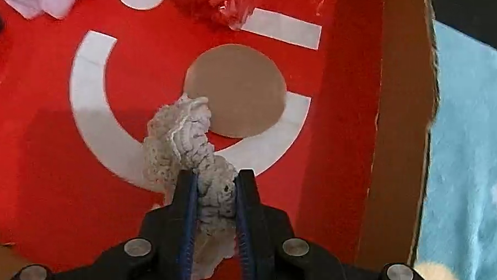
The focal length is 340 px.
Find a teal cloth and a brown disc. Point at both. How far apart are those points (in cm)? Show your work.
Teal cloth: at (496, 124), depth: about 18.5 cm
Brown disc: at (242, 84), depth: about 17.9 cm
Offset across the image: about 19.4 cm
Depth offset = 18.5 - 17.9 = 0.6 cm
Total distance = sqrt(offset across the image^2 + depth offset^2) = sqrt(19.4^2 + 0.6^2) = 19.4 cm
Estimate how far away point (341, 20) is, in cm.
21.2
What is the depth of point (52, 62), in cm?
19.0
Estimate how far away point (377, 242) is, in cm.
10.3
